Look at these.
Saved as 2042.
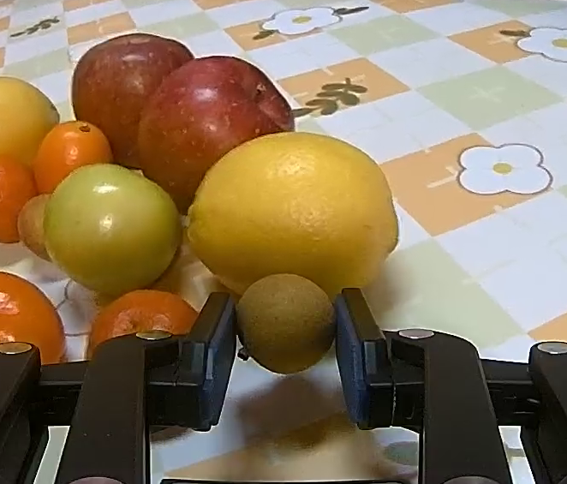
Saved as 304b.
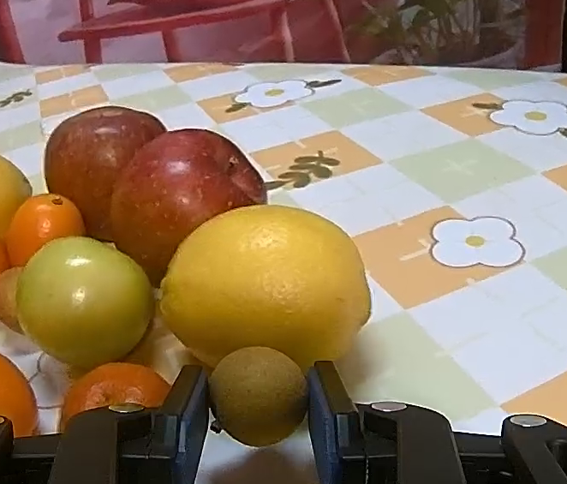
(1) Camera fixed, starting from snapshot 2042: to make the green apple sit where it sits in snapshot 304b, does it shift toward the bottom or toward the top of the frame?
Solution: Toward the bottom.
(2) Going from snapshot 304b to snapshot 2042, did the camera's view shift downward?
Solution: Yes.
